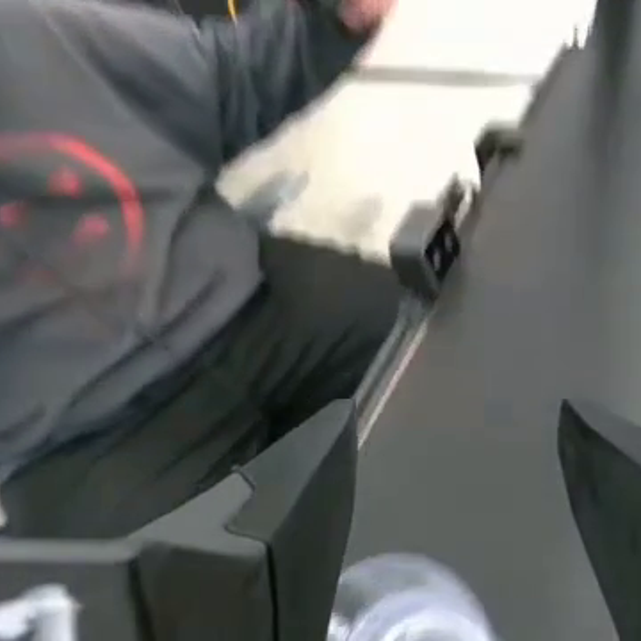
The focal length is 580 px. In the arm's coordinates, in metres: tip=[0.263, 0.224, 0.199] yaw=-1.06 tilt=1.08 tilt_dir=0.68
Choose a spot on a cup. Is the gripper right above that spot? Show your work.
Cup: pixel (408, 602)
Spot straight below the gripper: below the image
Error right in the image ~ -0.070 m
Error up in the image ~ 0.022 m
Image right, in the arm's axes = (cos(yaw), sin(yaw)) = (cos(-1.06), sin(-1.06)) = (0.489, -0.872)
Image up, in the arm's axes = (-sin(yaw), cos(yaw)) = (0.872, 0.489)
Move = error right * image right + error up * image up = -0.070 * (0.489, -0.872) + 0.022 * (0.872, 0.489) = (-0.015, 0.072) m
Target = tip + move = (0.263, 0.224) + (-0.015, 0.072) = (0.248, 0.296) m
Distance to move = sqrt((-0.015)**2 + 0.072**2) = 0.074 m
Lined up (within 0.02 m)? 0.074 >= 0.02, so no
